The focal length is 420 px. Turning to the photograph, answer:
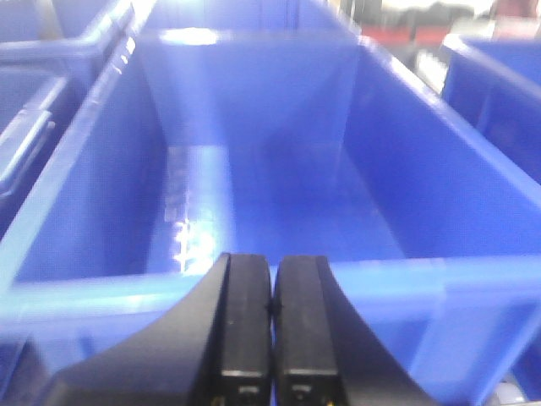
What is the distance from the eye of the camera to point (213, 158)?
64.9 centimetres

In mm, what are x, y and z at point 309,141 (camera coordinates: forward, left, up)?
(684, -80, 70)

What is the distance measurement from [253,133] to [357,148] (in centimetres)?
16.6

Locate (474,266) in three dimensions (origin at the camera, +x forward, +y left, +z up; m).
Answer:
(0.247, -0.125, -0.048)

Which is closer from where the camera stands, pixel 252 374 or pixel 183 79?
pixel 252 374

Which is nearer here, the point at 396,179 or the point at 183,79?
the point at 396,179

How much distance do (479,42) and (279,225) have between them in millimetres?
418

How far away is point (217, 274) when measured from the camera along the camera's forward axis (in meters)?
0.108

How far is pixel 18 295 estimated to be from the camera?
213 mm

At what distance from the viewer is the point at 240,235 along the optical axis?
1.651 ft

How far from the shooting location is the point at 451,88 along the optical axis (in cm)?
62.7

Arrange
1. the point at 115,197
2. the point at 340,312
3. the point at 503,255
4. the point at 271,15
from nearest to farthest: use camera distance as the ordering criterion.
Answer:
the point at 340,312 < the point at 503,255 < the point at 115,197 < the point at 271,15

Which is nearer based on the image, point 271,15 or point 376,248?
point 376,248

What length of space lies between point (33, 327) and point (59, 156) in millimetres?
154

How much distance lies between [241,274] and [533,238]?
10.48 inches

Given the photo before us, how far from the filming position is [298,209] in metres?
0.549

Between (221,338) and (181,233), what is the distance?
426 millimetres

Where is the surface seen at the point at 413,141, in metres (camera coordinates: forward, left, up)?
(0.459, -0.167, 0.047)

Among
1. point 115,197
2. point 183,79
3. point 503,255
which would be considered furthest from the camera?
point 183,79

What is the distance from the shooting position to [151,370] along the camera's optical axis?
0.208 ft

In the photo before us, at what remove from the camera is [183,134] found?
65.7cm

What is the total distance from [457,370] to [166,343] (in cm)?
29.1

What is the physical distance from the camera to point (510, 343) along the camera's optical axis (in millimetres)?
283
